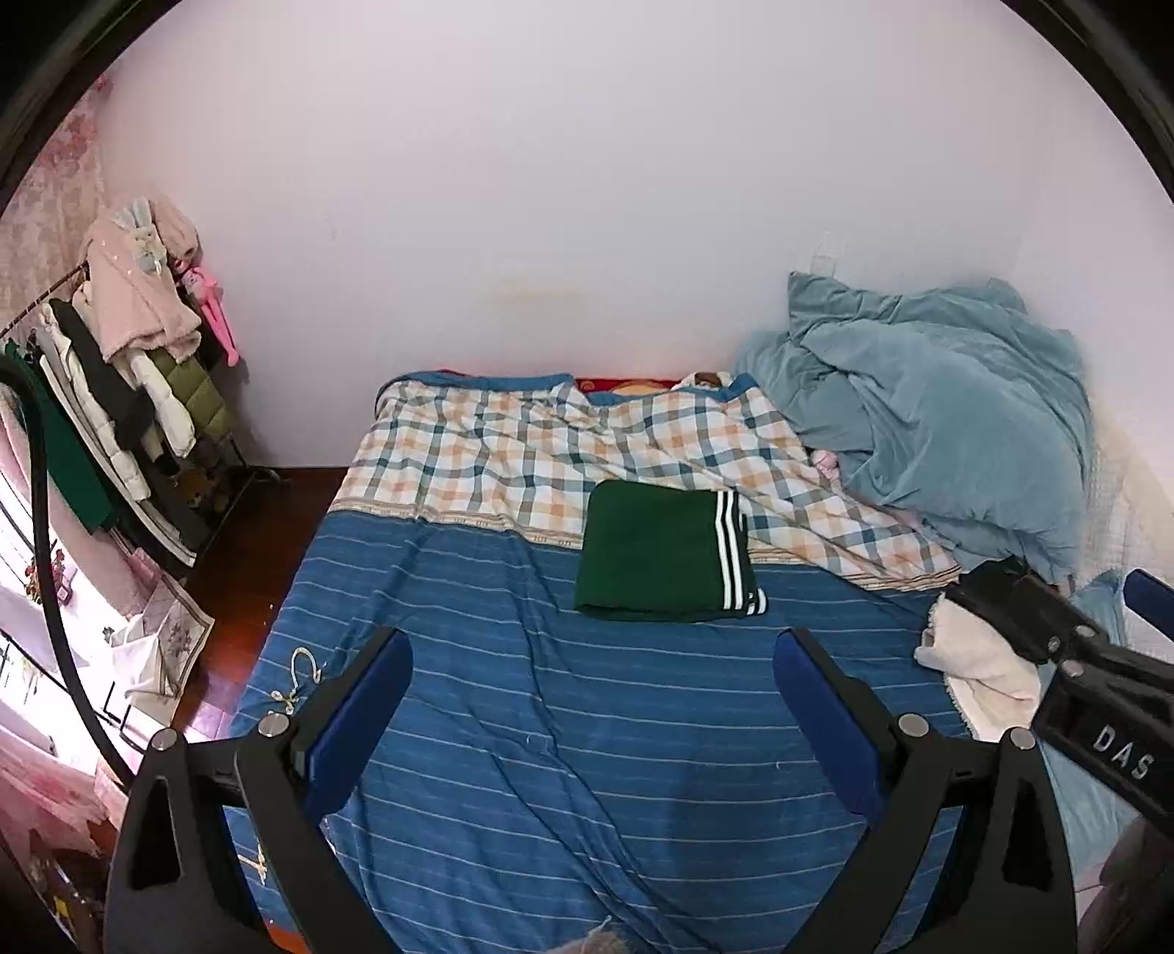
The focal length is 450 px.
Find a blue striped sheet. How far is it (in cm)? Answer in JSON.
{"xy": [564, 770], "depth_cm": 54.6}
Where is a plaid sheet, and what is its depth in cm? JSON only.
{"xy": [475, 452], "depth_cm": 99.8}
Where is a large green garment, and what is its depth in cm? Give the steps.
Location: (662, 551)
Opposite edges: (583, 546), (748, 561)
Apparent span = √((748 − 583)² + (561 − 546)²) = 166 px
Physical span ≈ 27.8 cm
Distance = focal length × physical span ÷ apparent span = 450 × 27.8 ÷ 166 = 75.4 cm
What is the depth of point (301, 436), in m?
1.44
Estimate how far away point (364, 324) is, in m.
1.14
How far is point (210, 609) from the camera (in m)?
1.13
